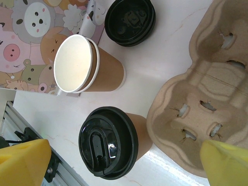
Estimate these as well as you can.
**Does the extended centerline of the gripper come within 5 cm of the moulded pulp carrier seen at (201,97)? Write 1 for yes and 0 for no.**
0

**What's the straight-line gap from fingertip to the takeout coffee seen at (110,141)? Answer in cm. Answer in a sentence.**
I'd put it at 8.2 cm.

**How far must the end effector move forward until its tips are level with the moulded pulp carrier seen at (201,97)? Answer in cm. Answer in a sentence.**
The moulded pulp carrier seen at (201,97) is 10.6 cm ahead.

